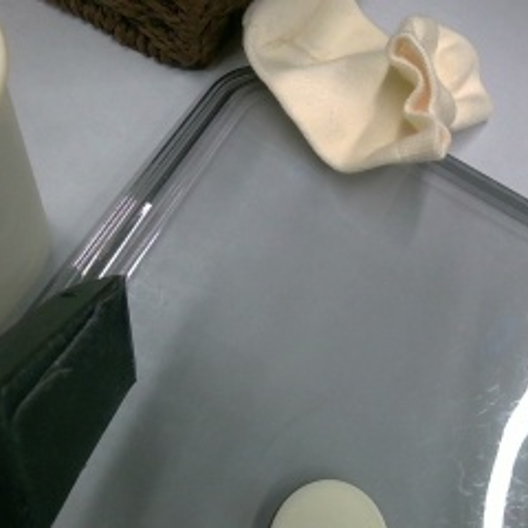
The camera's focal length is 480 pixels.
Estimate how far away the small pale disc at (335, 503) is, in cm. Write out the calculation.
Actual span ≈ 2.6 cm
Endpoints: (284, 503), (372, 503)
Span in pixels = 372 - 284 = 88 px
Distance from the camera = focal length × actual span / span in pixels = 480 × 2.6 / 88 = 14.2 cm
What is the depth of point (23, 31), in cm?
17.2
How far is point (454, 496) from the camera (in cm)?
14.9
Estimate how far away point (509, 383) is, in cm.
16.9
